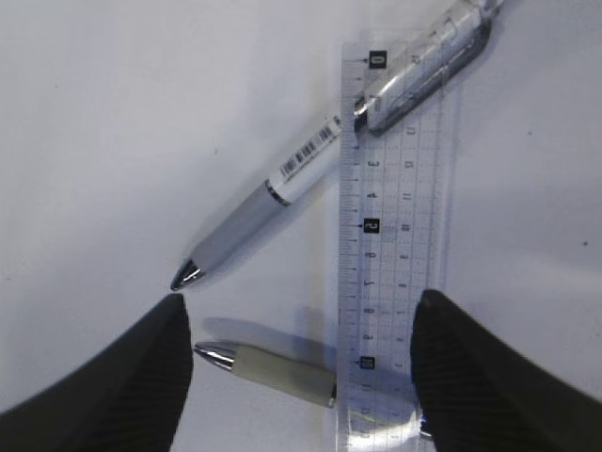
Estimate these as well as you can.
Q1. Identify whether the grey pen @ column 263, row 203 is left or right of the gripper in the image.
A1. Left

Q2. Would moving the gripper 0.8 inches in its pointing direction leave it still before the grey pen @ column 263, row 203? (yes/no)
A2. Yes

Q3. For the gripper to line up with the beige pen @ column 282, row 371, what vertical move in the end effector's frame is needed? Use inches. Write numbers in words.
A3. Two inches down

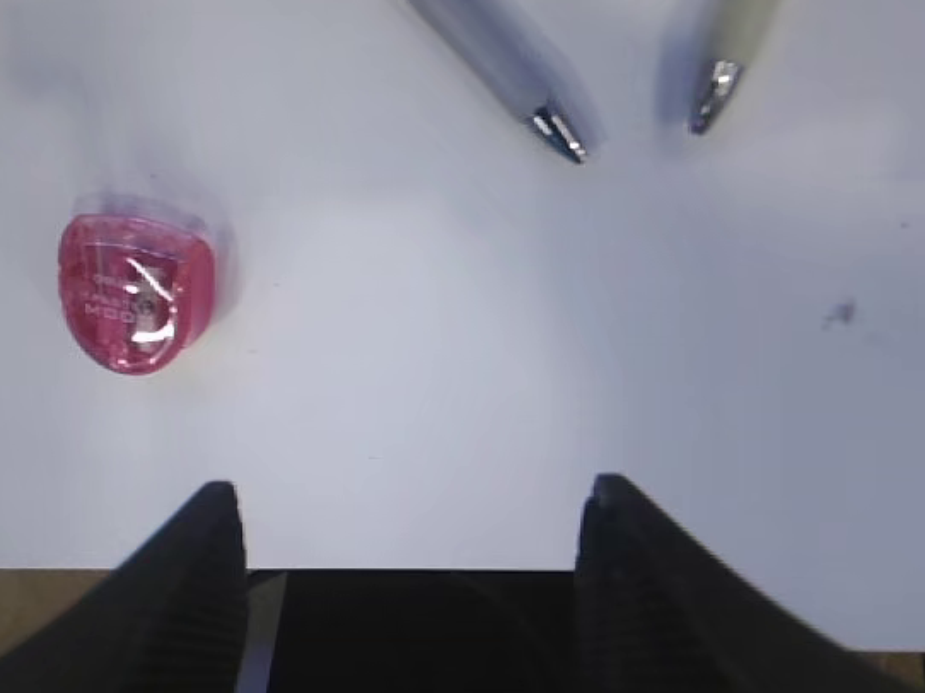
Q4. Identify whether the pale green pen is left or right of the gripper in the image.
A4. Right

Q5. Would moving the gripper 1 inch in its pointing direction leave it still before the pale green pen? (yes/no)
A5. Yes

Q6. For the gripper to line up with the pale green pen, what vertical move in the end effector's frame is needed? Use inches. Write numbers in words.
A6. Two inches up

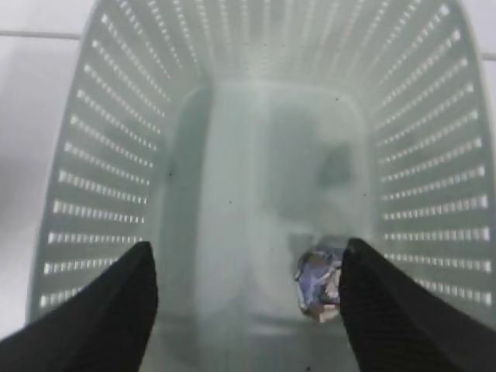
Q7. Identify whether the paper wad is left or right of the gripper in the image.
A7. Right

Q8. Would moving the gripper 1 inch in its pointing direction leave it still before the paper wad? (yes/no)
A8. Yes

